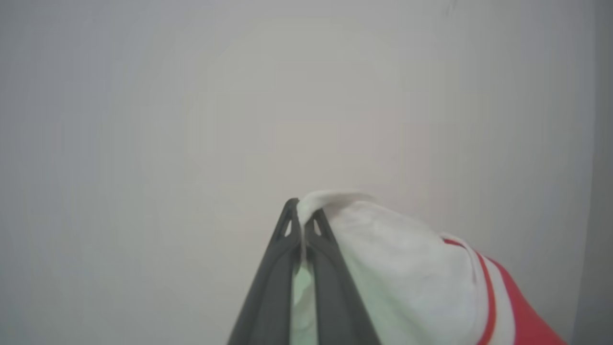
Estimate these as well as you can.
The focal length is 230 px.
1. For this image, is the pale wall near x=192, y=119 less than 17 cm away from the camera? Answer yes or no.
No.
2. Let me know the depth of the spot at x=431, y=55.
31.9 cm.
3. How long would a straight line from the pale wall near x=192, y=119 to the spot at x=431, y=55 be?
35.1 cm.
4. how far is it the spot at x=456, y=29 to the spot at x=182, y=209
47.2 cm.
5. The spot at x=182, y=209 is how far from the camera?
36.4 cm.
6. Please report the distance between the lens and the spot at x=204, y=16.
32.2 cm.
